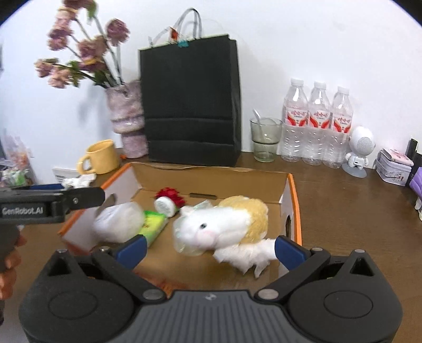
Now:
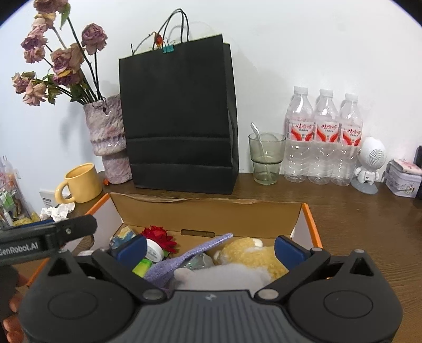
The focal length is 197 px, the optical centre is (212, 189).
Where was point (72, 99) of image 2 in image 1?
[95, 84]
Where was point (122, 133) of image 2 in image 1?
[140, 113]
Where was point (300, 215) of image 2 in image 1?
[286, 184]
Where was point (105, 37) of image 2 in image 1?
[128, 32]
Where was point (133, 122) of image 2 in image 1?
[151, 104]
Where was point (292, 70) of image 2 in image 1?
[290, 64]
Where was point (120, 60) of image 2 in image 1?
[140, 51]
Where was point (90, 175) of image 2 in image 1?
[109, 150]
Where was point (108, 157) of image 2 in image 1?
[126, 134]
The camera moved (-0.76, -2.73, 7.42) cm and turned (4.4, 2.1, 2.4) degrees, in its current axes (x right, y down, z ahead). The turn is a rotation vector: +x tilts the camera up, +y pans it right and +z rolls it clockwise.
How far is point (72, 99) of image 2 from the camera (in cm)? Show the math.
Match in image 1: (95, 84)
Lens distortion: too large to triangulate
Depth by eye ≈ 37.4 cm
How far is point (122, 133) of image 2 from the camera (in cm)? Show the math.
Match in image 1: (140, 113)
Lens distortion: too large to triangulate
Depth by eye ≈ 45.4 cm
